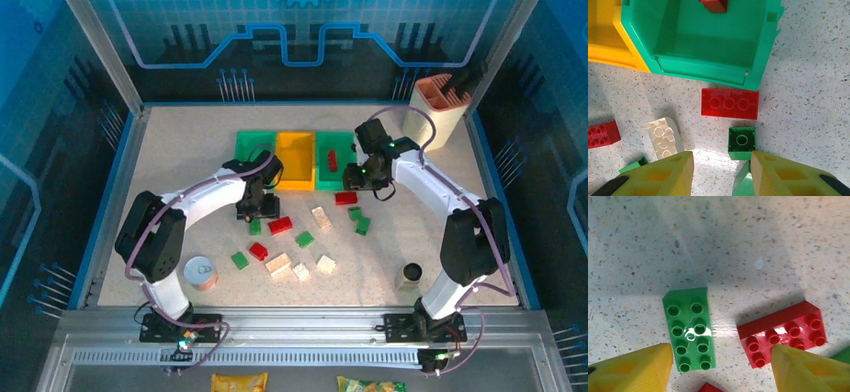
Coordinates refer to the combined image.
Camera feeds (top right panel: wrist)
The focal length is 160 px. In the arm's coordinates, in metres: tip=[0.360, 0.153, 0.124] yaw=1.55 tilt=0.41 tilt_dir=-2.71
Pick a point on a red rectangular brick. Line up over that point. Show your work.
Red rectangular brick: pixel (730, 103)
Going straight down, the gripper lands at: (737, 118)
Offset right in the image ≈ -0.007 m
Offset up in the image ≈ 0.023 m
Image right, in the arm's axes = (cos(yaw), sin(yaw)) = (cos(1.55), sin(1.55)) = (0.021, 1.000)
Image up, in the arm's axes = (-sin(yaw), cos(yaw)) = (-1.000, 0.021)
Move = offset right * image right + offset up * image up = -0.007 * (0.021, 1.000) + 0.023 * (-1.000, 0.021) = (-0.023, -0.007) m
New position = tip + move = (0.360, 0.153) + (-0.023, -0.007) = (0.337, 0.146) m
Distance to move = sqrt((-0.023)^2 + (-0.007)^2) = 0.024 m
Lined up before the move (within 0.02 m)? 0.024 >= 0.02, so no
